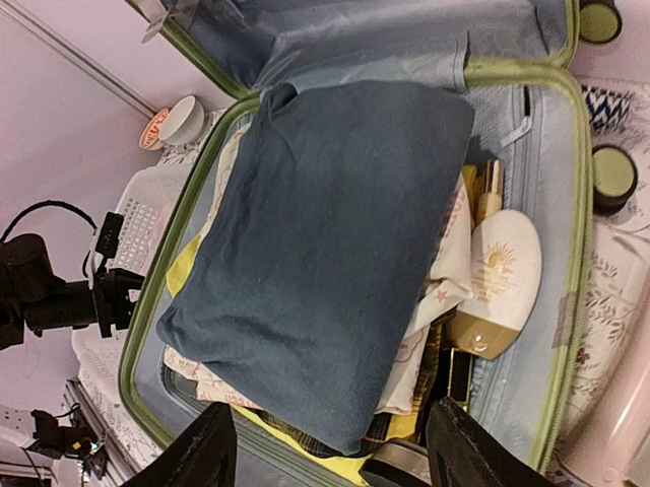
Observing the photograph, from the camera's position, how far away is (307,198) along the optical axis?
0.233 meters

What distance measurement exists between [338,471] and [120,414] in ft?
1.678

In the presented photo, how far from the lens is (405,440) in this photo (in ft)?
0.605

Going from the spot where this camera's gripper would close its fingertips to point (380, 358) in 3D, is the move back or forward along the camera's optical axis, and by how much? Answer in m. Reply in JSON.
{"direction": "forward", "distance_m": 0.077}

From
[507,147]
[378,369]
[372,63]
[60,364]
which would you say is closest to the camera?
[378,369]

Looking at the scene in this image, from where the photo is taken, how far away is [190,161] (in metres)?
0.683

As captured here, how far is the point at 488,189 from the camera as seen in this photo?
0.805 feet

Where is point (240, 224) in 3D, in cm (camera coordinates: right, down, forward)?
(-6.8, -1.3, 26.8)

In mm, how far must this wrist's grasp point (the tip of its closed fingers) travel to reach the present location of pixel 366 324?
83

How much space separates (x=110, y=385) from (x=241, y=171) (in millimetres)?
353

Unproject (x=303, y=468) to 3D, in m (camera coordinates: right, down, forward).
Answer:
(-0.019, 0.183, 0.239)

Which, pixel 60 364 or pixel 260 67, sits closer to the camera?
pixel 260 67

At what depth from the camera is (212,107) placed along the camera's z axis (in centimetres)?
70.9

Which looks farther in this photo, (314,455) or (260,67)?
(260,67)

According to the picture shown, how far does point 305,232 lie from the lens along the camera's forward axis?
0.728 ft

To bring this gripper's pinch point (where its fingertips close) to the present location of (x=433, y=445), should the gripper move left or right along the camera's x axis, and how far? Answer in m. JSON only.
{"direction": "right", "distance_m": 0.031}

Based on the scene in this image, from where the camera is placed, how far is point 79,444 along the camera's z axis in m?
0.478

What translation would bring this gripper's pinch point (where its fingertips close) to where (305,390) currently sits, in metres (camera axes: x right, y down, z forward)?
(-0.013, 0.030, 0.086)

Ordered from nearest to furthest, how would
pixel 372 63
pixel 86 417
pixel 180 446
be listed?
1. pixel 180 446
2. pixel 372 63
3. pixel 86 417

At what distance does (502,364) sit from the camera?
0.200 metres

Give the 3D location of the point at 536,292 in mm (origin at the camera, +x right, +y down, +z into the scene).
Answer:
(136, 33, 194)

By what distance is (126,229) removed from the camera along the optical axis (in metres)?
0.568

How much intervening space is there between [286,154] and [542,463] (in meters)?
0.272

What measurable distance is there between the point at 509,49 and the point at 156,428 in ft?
1.636

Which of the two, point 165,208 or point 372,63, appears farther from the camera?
point 165,208

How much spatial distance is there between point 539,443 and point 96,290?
44.9 centimetres

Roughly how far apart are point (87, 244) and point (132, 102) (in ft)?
1.217
